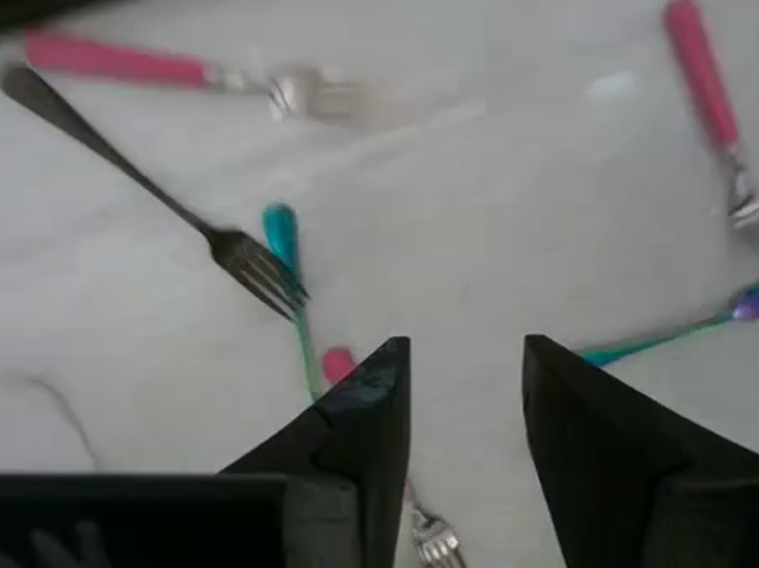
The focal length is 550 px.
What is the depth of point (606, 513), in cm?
6.8
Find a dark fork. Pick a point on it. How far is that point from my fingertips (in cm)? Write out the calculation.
Where the fingertips would meet: at (459, 364), depth ≈ 11.0 cm
Dark fork: at (244, 257), depth ≈ 32.3 cm
Ahead = object depth − fingertip depth = 32.3 − 11.0 = 21.3 cm
Right of the fingertips ≈ -10.7 cm
Down from the fingertips ≈ -2.6 cm
Distance = √(ahead² + right² + down²) = √(21.3² + (-10.7)² + (-2.6)²) = 24.0 cm
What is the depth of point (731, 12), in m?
0.345
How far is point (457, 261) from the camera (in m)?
0.344
